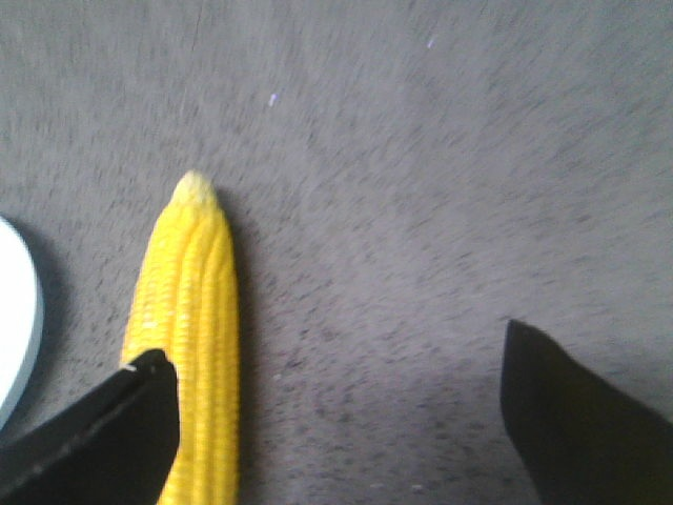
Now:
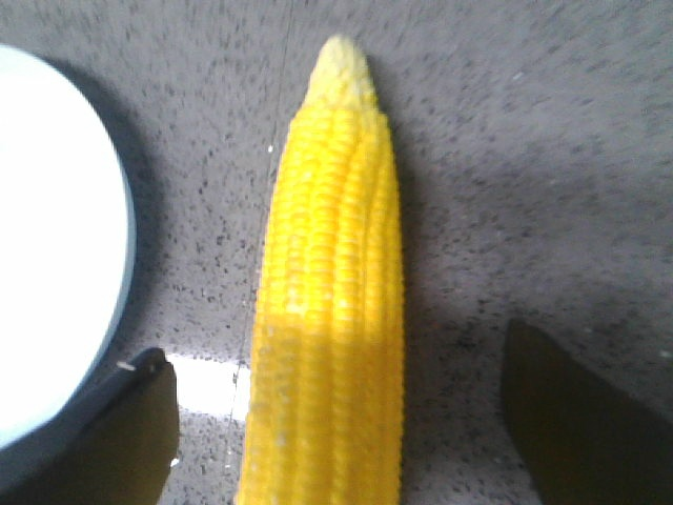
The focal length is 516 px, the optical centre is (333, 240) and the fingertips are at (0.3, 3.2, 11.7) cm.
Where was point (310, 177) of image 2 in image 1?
[163, 245]
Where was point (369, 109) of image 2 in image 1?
[209, 207]
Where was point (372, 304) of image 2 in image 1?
[206, 318]
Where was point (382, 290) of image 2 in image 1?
[214, 310]
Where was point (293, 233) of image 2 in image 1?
[150, 280]
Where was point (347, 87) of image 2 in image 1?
[194, 196]
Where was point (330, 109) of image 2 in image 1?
[180, 208]
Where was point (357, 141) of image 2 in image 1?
[197, 222]
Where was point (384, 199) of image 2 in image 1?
[218, 256]
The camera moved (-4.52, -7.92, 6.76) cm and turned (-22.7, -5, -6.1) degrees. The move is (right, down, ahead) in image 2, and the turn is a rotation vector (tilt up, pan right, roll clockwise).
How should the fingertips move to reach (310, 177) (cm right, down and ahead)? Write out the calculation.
In image 1: (163, 245)
Lens distortion: small
Without the rotation = (163, 245) rotated by (22.7, 5, 6.1) degrees = (212, 15)
Shift in y = 15 - 177 = -162 px
Pixels from centre = 15 - 240 = -225 px
Depth = (focal length * move down - pixels from centre * move ahead) / shift = (516 * (-7.92) - (-225) * 6.76) / (-162) = (-4086.72 - (-1521)) / (-162) = -2565.72 / (-162) = 15.8 cm
Right of the camera = (x - centre x) * depth / focal length = (310 - 333) * 15.8 / 516 = -0.7 cm
Down from the camera = (y - centre y) * depth / focal length = (177 - 240) * 15.8 / 516 = -1.9 cm
From the fingertips = (right, down, depth) - fingertips = (-0.7, -1.9, 15.8) - (0.3, 3.2, 11.7) = (-1.0, -5.1, 4.1) cm
Would the fingertips close on that exact spot? no
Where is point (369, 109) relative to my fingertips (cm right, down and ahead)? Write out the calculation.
In image 1: (209, 207)
Lens distortion: small
Without the rotation = (209, 207) rotated by (22.7, 5, 6.1) degrees = (261, -25)
Shift in y = -25 - 109 = -134 px
Pixels from centre = -25 - 240 = -265 px
Depth = (focal length * move down - pixels from centre * move ahead) / shift = (516 * (-7.92) - (-265) * 6.76) / (-134) = (-4086.72 - (-1791.4)) / (-134) = -2295.32 / (-134) = 17.1 cm
Right of the camera = (x - centre x) * depth / focal length = (369 - 333) * 17.1 / 516 = 1.2 cm
Down from the camera = (y - centre y) * depth / focal length = (109 - 240) * 17.1 / 516 = -4.3 cm
From the fingertips = (right, down, depth) - fingertips = (1.2, -4.3, 17.1) - (0.3, 3.2, 11.7) = (0.9, -7.5, 5.4) cm
Would the fingertips close on that exact spot? no
